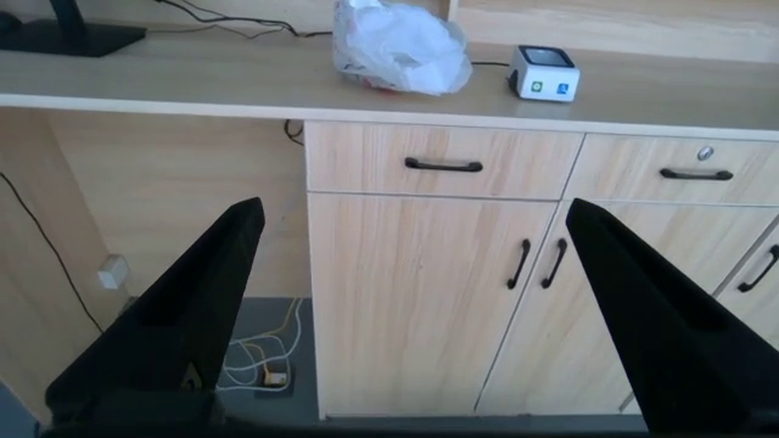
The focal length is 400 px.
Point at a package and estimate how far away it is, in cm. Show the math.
Position in the image: (398, 49)
Endpoints: (333, 37), (467, 56)
Apparent size = √((467 − 333)² + (56 − 37)²) = 135 px
Physical size ≈ 20.4 cm
Depth = focal length × physical size / apparent size = 400 × 20.4 / 135 = 60.4 cm
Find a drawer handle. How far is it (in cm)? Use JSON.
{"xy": [745, 286], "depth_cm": 94.7}
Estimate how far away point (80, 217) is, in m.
1.20
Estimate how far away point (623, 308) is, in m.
0.10
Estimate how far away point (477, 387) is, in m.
1.11
